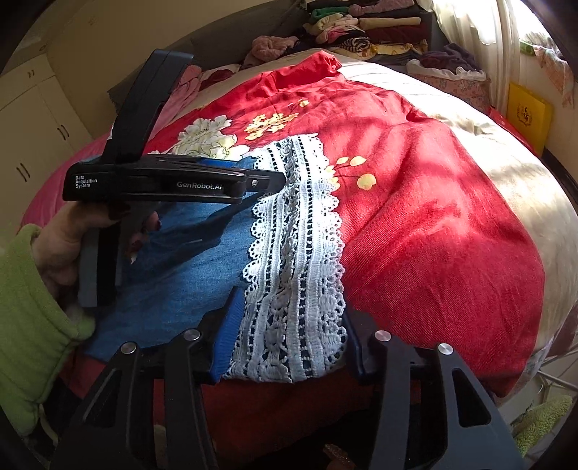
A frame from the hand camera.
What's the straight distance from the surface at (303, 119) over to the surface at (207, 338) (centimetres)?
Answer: 28.7 cm
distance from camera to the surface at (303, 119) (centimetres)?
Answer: 27.4 cm
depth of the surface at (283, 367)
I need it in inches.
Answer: 3.3 in
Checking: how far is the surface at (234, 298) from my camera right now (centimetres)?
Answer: 10.2 cm
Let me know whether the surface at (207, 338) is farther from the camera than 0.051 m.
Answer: yes
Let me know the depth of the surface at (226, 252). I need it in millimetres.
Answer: 164 mm
